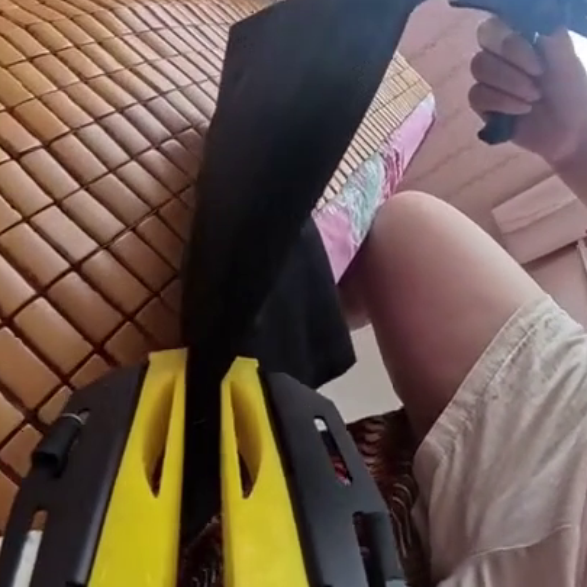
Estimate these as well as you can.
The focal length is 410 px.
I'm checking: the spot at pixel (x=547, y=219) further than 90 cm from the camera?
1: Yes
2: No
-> 1: Yes
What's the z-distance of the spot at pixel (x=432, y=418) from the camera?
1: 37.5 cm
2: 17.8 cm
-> 1: 37.5 cm
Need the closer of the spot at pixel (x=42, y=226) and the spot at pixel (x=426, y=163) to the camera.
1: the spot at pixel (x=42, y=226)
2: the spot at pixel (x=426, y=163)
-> 1: the spot at pixel (x=42, y=226)
